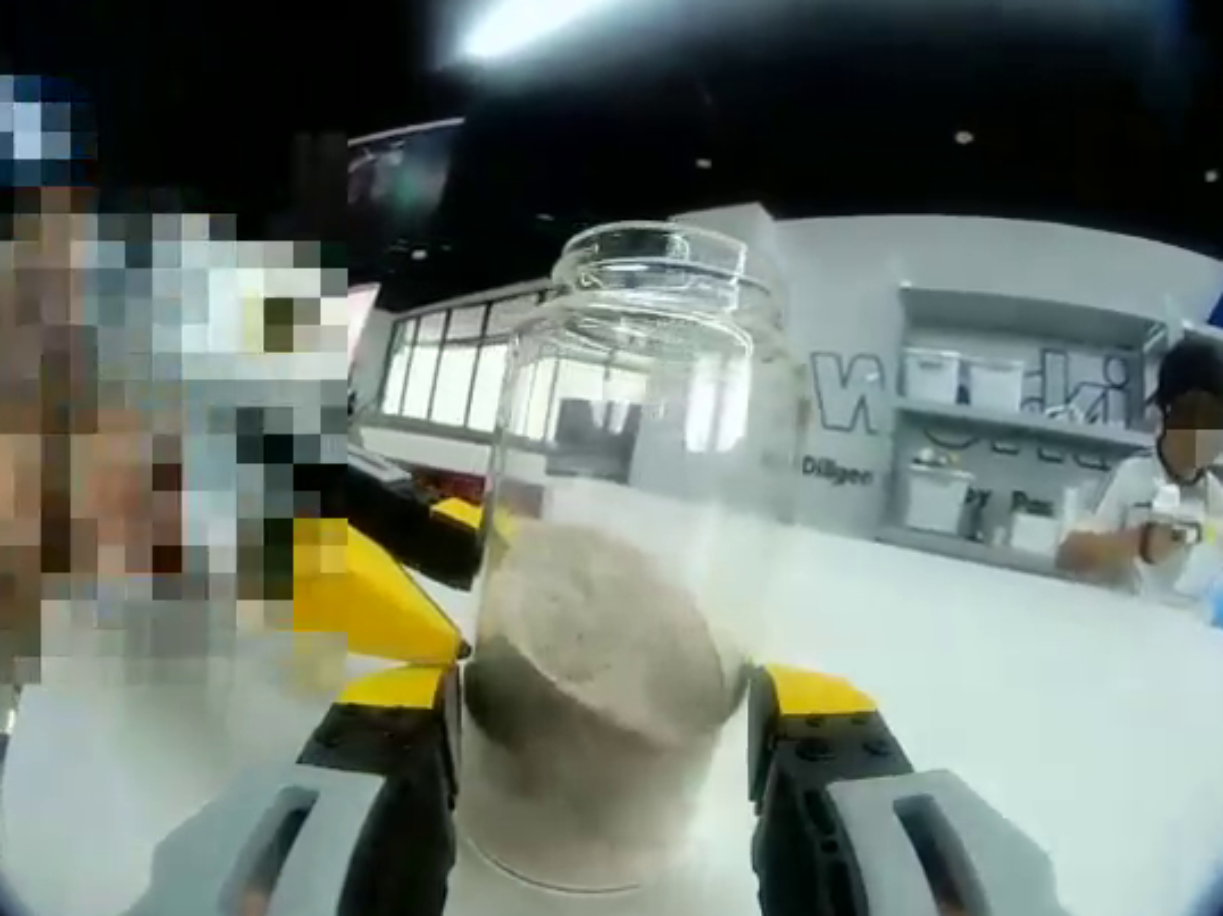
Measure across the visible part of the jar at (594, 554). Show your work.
True size: about 5.9 cm
Edges: (487, 540), (769, 577)
Apparent size = sqrt((769 - 487)^2 + (577 - 540)^2) = 284 px
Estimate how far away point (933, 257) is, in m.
2.163
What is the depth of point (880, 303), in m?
2.379
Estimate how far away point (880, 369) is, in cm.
237.2
